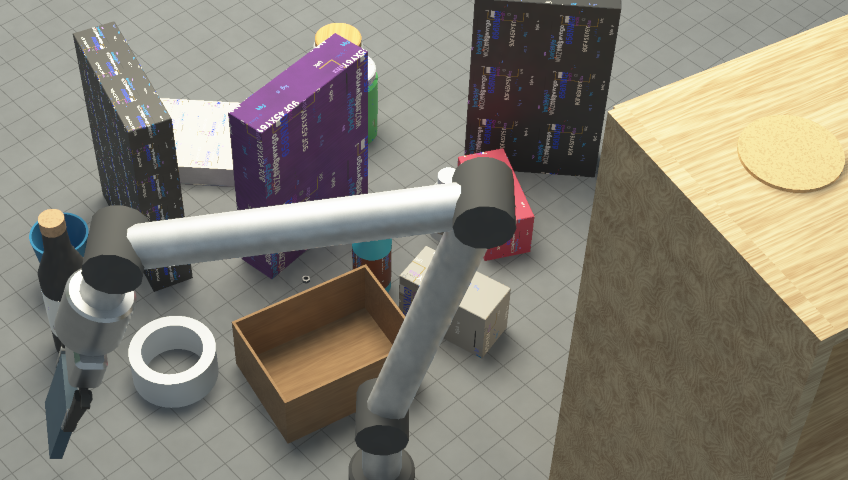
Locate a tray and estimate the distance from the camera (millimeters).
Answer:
(58,410), 1675 millimeters

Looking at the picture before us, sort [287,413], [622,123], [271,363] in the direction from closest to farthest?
[622,123] < [287,413] < [271,363]

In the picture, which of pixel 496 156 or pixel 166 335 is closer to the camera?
pixel 166 335

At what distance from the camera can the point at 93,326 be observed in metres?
1.529

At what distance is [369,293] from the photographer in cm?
194.8

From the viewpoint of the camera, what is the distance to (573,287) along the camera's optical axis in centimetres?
202.2

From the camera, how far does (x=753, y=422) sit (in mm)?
1324

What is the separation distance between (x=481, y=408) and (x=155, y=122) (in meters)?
0.528

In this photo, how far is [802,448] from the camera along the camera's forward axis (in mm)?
1479

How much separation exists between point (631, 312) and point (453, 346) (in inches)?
20.71

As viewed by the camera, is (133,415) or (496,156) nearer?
(133,415)

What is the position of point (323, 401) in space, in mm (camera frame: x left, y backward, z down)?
(120, -1823, 193)

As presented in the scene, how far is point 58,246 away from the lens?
5.849 ft

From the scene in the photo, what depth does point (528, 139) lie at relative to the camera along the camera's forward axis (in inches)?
83.18

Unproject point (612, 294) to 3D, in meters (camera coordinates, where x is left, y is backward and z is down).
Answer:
(-0.182, -1.475, 0.053)

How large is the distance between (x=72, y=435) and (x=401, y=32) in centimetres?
85.2

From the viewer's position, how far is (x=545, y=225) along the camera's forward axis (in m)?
2.095

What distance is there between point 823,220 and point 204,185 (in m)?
1.069
